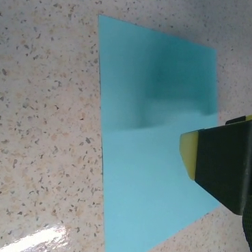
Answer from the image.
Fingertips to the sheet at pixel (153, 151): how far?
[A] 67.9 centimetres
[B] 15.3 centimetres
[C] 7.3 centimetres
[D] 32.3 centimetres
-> B
